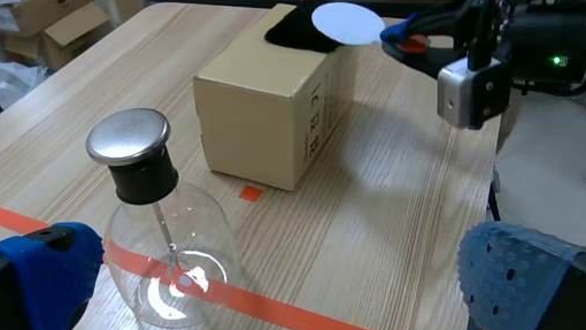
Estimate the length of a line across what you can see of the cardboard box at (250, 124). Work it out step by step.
Physical span ≈ 13.9 cm
Edge pixels: (218, 171), (302, 50)
Span in the image = sqrt((302 - 218)^2 + (171 - 50)^2) = 147 px
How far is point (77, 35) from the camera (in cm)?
207.6
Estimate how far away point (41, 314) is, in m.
0.09
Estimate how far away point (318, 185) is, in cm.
43.3
